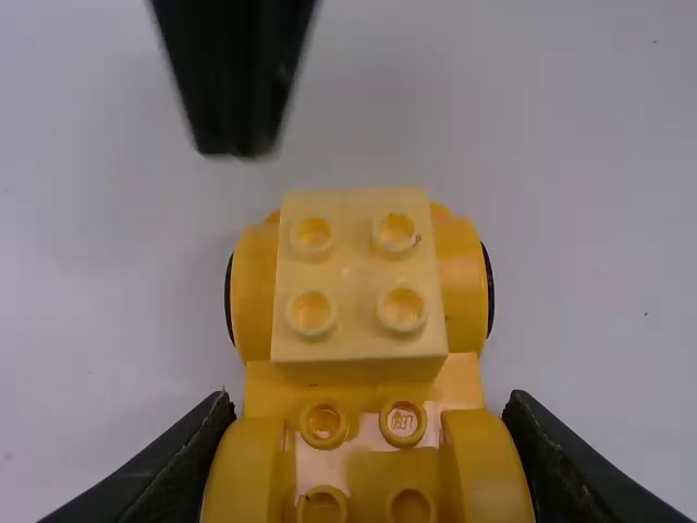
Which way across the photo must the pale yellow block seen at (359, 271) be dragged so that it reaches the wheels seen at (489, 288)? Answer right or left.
right
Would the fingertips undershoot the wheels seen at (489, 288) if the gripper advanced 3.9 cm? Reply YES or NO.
NO
